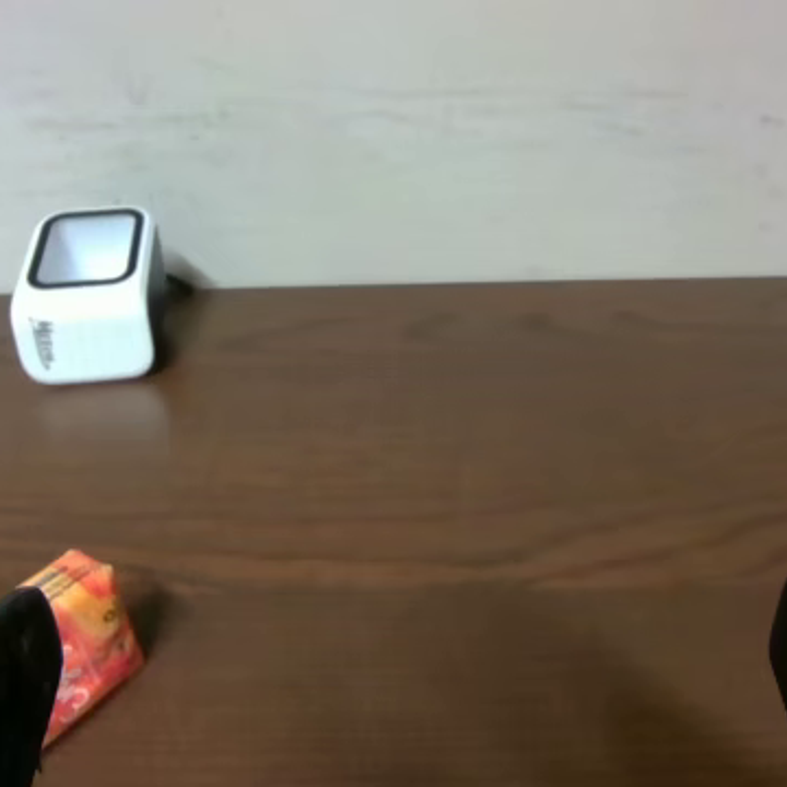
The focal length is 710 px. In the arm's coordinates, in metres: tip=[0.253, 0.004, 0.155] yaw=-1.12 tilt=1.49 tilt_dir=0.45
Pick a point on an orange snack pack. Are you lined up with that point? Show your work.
Orange snack pack: pixel (75, 578)
Where the gripper would land if it went straight down: below the picture
Gap right in the picture ≈ -0.124 m
Gap up in the picture ≈ 0.123 m
Picture right, in the arm's axes = (cos(yaw), sin(yaw)) = (cos(-1.12), sin(-1.12)) = (0.436, -0.900)
Picture up, in the arm's axes = (-sin(yaw), cos(yaw)) = (0.900, 0.436)
Move = gap right × picture right + gap up × picture up = -0.124 × (0.436, -0.900) + 0.123 × (0.900, 0.436) = (0.057, 0.165) m
Goal = tip + move = (0.253, 0.004) + (0.057, 0.165) = (0.310, 0.169) m
Length of the move = √(0.057² + 0.165²) = 0.175 m
Lined up (within 0.02 m)? 0.175 ≥ 0.02, so no
